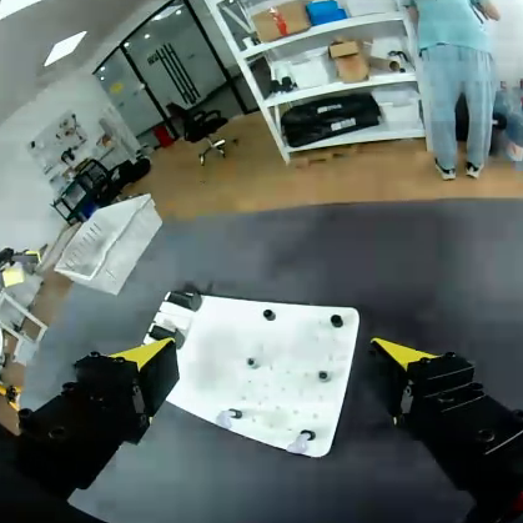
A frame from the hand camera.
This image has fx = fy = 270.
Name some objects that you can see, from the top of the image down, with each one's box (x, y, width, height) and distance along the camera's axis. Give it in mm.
1. cardboard box: [330, 40, 39, 44]; 1242 mm
2. white plastic bin: [286, 47, 51, 42]; 1389 mm
3. white metal shelf: [265, 72, 152, 35]; 1255 mm
4. black bag: [281, 94, 100, 53]; 1797 mm
5. white plastic bin: [379, 99, 42, 28]; 1502 mm
6. black office chair: [167, 104, 60, 62]; 2337 mm
7. white metal shelf: [287, 122, 137, 32]; 1641 mm
8. white plastic basket: [55, 195, 107, 100]; 644 mm
9. white perforated board: [150, 296, 209, 161]; 260 mm

